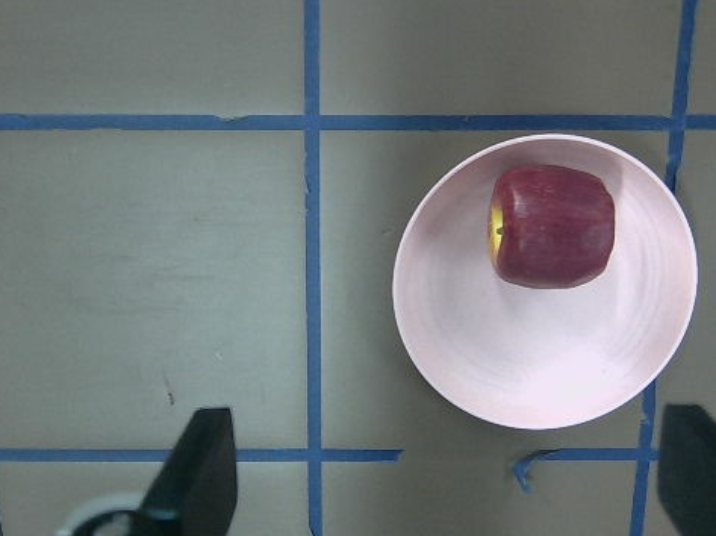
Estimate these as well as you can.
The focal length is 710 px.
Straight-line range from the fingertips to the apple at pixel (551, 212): 10.1 inches.
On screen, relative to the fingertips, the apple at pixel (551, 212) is higher.
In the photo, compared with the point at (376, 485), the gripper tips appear higher.
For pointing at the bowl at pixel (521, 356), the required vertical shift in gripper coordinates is down.
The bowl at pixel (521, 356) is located 13.4 inches from the end effector's fingertips.
